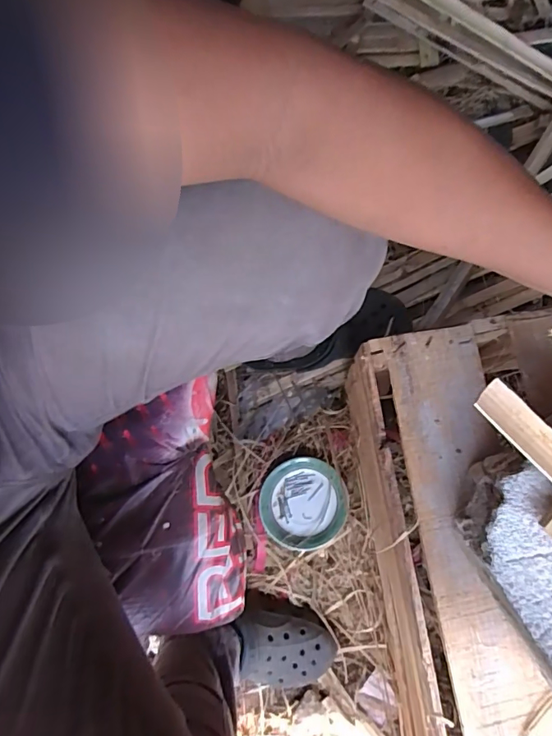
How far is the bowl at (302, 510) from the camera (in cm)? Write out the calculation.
Endpoints: (302, 456), (302, 552)
Physical size: about 15.0 cm
Size in the image = 552 - 456 = 96 px
Focal length: about 470 px
Distance from the camera = focal length * physical size / size in the image = 470 * 15.0 / 96 = 73.4 cm
